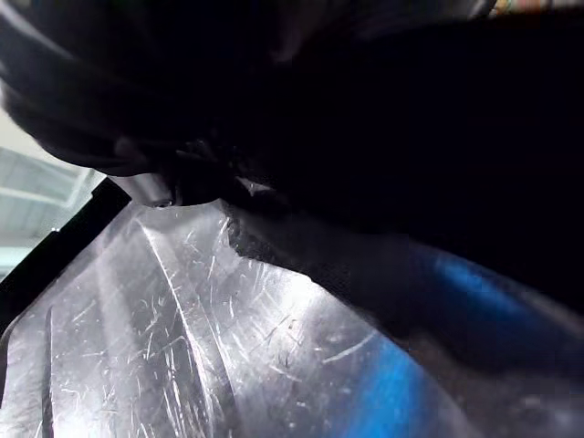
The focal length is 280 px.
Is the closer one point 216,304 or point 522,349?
point 522,349

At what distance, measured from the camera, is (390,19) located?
7.4cm

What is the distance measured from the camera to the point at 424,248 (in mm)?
65

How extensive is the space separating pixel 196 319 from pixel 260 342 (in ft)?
0.115

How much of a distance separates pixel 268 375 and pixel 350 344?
0.076 ft

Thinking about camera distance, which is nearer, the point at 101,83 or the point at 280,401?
the point at 101,83

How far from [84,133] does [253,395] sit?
2.71 inches

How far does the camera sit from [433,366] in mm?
54

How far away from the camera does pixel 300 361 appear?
68mm

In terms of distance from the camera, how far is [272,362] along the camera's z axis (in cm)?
7.2

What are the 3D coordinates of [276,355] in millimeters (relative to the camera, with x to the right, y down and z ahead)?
(-2, 33, 73)

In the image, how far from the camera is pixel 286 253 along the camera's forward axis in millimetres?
87

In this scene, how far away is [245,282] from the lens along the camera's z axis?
9.6 cm

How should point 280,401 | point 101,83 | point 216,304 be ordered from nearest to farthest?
point 101,83 < point 280,401 < point 216,304

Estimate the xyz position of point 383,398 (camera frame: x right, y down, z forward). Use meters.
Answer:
(0.020, 0.034, 0.055)

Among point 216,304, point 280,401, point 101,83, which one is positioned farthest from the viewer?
point 216,304

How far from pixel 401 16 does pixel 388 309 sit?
7.8 cm

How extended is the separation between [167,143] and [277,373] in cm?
6.1

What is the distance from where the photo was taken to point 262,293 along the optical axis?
0.287ft

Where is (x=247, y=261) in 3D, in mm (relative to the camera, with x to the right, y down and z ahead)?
(-13, 12, 99)

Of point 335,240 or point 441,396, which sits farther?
point 335,240

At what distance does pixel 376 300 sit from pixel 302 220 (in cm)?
3.0

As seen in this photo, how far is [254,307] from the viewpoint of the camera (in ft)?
0.284
